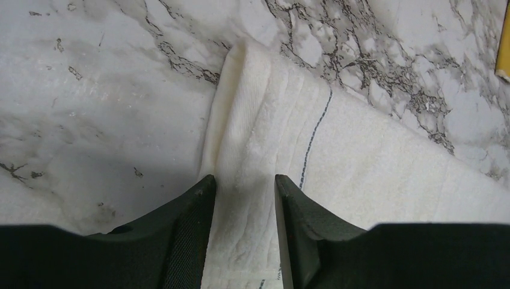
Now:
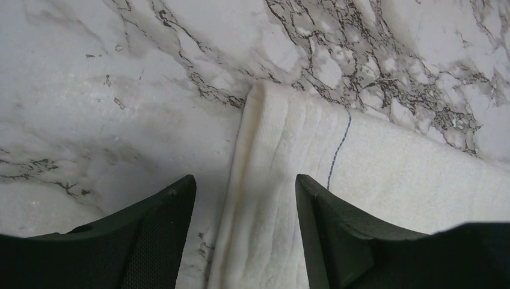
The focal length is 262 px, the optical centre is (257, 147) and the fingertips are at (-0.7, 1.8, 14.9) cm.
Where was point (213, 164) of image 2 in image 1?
[186, 144]
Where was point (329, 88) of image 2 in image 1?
[309, 65]
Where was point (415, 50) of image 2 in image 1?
[394, 31]
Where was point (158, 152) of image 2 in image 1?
[123, 129]
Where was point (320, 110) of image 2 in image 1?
[302, 78]
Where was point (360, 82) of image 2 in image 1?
[340, 61]
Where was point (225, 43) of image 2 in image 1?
[199, 10]
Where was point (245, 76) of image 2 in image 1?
[221, 49]
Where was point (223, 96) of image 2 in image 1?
[197, 70]
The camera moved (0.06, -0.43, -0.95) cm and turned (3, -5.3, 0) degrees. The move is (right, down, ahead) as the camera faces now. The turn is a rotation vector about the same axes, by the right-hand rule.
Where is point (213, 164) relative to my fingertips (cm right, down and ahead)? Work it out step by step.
Same point in image 1: (186, 144)
Lens distortion: small
With the camera's turn undone = (186, 144) rotated by (-3, 5.3, 0) degrees = (211, 158)
Disparity in y = 158 - 164 = -6 px, too small to triangulate
Depth ≈ 15.8 cm
Right of the camera = (x - centre x) × depth / focal length = (213 - 257) × 15.8 / 262 = -2.7 cm
Down from the camera = (y - centre y) × depth / focal length = (164 - 147) × 15.8 / 262 = 1.0 cm
From the fingertips = (right, down, depth) - fingertips = (-2.7, 1.0, 15.8) - (-0.7, 1.8, 14.9) = (-2.0, -0.8, 0.9) cm
Between the fingers? maybe
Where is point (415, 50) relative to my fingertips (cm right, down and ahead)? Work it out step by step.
Same point in image 1: (394, 31)
Lens distortion: small
With the camera's turn undone = (394, 31) rotated by (-3, 5.3, 0) degrees = (423, 41)
Disparity in y = 41 - 50 = -9 px, too small to triangulate
Depth ≈ 24.0 cm
Right of the camera ≈ 14.7 cm
Down from the camera ≈ -9.1 cm
From the fingertips = (right, down, depth) - fingertips = (14.7, -9.1, 24.0) - (-0.7, 1.8, 14.9) = (15.4, -10.9, 9.1) cm
Between the fingers? no
